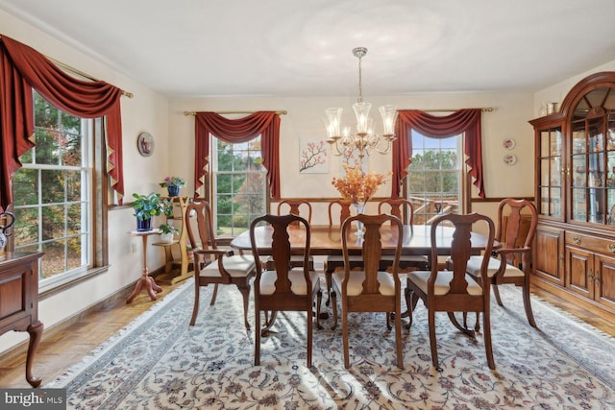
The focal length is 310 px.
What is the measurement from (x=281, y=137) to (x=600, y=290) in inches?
156

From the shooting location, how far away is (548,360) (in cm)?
214

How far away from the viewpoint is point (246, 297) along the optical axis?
2.58 m

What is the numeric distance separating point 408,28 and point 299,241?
6.39ft

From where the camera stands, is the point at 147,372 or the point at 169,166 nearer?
the point at 147,372

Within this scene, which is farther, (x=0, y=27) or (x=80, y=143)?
(x=80, y=143)

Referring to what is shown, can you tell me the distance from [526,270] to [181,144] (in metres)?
4.42

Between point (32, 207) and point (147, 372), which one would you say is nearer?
point (147, 372)

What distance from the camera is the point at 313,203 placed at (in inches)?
180

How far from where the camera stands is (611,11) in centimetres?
231

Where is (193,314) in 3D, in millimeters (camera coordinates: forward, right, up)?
(2707, -985, -948)

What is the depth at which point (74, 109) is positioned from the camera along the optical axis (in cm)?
273

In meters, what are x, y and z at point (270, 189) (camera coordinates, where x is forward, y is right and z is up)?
(4.52, -0.53, 0.22)

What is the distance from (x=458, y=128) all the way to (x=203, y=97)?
12.0 ft

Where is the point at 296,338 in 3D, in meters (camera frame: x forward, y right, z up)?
(2.47, -0.09, -1.06)

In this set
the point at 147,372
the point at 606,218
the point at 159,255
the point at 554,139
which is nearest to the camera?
the point at 147,372

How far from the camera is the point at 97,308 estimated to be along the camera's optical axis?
3.10 m

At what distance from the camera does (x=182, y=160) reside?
4.62 meters

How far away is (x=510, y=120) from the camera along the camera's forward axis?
4.41m

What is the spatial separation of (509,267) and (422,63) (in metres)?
2.17

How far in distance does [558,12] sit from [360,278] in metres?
2.47

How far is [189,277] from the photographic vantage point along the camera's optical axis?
4.07 metres

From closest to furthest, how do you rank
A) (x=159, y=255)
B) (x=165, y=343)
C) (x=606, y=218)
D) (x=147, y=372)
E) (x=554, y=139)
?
(x=147, y=372), (x=165, y=343), (x=606, y=218), (x=554, y=139), (x=159, y=255)
